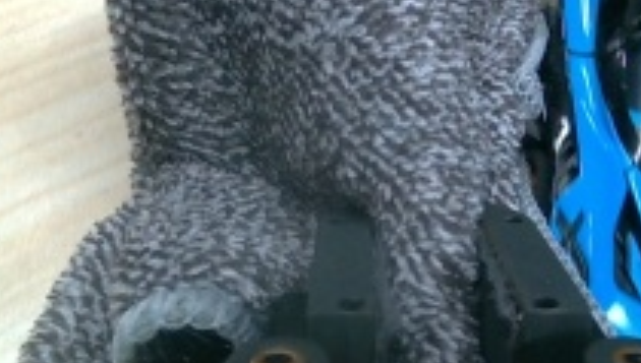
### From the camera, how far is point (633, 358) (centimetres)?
6.5 centimetres

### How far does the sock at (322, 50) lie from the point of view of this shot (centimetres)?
9.1 centimetres

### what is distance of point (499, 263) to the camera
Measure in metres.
0.076 metres

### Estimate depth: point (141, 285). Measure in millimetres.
83 millimetres

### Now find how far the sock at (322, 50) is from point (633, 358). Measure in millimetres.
54 millimetres

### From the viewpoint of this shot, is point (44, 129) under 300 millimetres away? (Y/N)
Y

